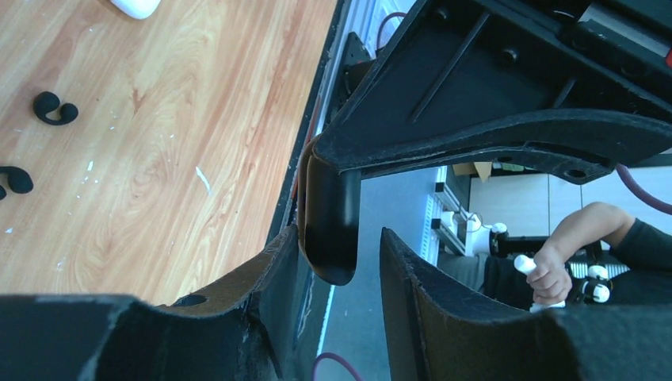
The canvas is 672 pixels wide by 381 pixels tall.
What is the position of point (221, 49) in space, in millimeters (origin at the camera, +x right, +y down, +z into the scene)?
(-140, -168, 397)

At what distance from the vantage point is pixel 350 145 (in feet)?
0.412

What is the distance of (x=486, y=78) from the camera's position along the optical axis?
0.130 m

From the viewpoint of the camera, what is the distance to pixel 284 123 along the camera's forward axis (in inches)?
18.89

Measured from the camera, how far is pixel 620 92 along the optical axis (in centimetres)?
11.5

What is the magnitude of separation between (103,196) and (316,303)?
0.322 metres

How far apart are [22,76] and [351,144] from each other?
11.01 inches

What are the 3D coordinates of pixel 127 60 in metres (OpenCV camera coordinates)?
(-0.197, -0.122, 0.312)

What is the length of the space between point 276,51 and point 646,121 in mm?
442

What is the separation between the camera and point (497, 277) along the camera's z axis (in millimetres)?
1063

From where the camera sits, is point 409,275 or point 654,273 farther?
point 654,273

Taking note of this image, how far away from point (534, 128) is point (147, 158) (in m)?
0.324

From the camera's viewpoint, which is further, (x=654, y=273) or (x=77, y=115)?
(x=654, y=273)

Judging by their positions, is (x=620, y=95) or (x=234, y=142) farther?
(x=234, y=142)

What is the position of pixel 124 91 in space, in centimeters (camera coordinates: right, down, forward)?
(-19.8, -9.3, 30.8)

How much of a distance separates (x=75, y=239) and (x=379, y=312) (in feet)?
1.747

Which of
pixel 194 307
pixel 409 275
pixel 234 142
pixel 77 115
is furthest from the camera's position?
pixel 234 142

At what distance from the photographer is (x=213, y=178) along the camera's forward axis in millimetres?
382

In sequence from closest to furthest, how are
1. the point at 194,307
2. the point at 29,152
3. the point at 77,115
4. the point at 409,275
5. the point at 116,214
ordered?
the point at 194,307 → the point at 409,275 → the point at 29,152 → the point at 77,115 → the point at 116,214

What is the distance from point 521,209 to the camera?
3734 millimetres

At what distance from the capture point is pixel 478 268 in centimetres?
110.2

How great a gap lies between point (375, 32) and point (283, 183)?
0.426 m

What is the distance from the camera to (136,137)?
0.316 metres
